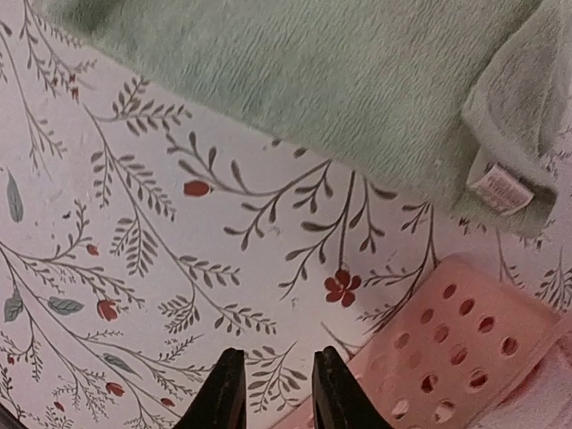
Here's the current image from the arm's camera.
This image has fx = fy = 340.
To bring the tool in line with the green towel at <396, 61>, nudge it right.
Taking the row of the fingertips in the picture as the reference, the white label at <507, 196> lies above it.
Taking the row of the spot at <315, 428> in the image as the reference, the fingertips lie above it.
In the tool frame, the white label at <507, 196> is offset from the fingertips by 3.7in right, 1.3in up and 1.7in forward.
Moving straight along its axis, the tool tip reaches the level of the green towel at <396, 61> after 2.0in.
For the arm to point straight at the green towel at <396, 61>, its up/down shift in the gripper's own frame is 3.2in up.
